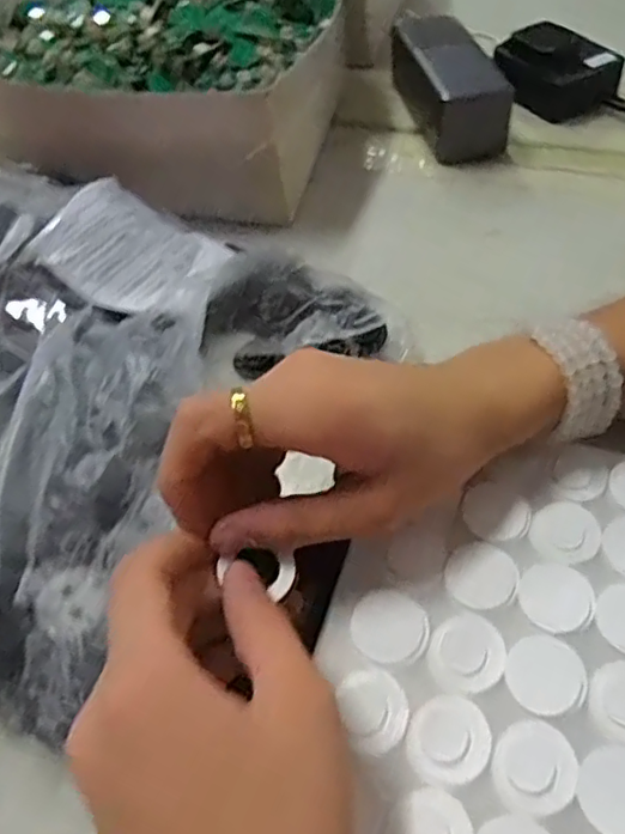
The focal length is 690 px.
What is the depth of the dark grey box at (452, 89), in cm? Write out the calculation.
Edges: (412, 15), (494, 158)
True size ≈ 12.1 cm
Size in the image = √((494 - 412)² + (158 - 15)²) = 165 px
Distance from the camera = focal length × true size / size in the image = 690 × 12.1 / 165 = 50.6 cm
